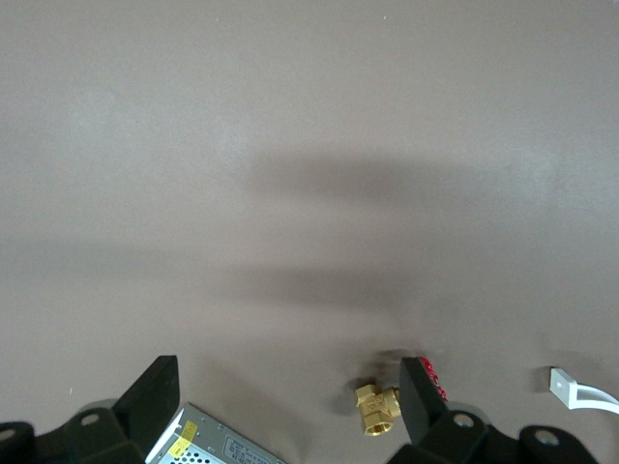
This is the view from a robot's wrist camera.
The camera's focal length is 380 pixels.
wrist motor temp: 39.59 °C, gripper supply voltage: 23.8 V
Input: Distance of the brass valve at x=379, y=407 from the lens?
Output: 31.2 centimetres
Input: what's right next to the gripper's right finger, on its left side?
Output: a brass valve fitting
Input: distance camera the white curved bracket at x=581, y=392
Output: 33.7 centimetres
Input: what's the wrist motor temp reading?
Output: The wrist motor temp is 39.59 °C.
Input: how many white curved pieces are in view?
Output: There is one white curved piece, at the right edge.
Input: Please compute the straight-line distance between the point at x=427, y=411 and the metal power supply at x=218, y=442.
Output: 26.4 centimetres
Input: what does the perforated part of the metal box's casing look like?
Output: It has a grid of small round holes punched in it.
